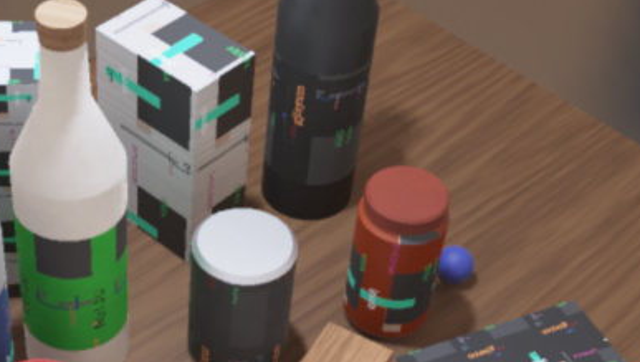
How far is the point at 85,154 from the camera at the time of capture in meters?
0.815

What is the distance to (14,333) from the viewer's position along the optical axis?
3.200 ft

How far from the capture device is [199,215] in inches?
40.13

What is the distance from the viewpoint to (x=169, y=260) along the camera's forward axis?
3.438ft

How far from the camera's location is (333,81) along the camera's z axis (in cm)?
100.1

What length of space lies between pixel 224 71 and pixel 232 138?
0.229 ft

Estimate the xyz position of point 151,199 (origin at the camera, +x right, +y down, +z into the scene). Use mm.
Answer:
(-132, 14, 1036)

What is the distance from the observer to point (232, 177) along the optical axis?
103.0 centimetres

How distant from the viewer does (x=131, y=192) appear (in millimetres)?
1051

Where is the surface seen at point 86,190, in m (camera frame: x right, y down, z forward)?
(-0.146, 0.006, 0.822)

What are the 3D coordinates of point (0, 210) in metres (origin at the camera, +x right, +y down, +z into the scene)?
(-0.230, 0.021, 0.938)

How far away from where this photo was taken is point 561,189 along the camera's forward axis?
3.791ft

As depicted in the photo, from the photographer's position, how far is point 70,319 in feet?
2.937
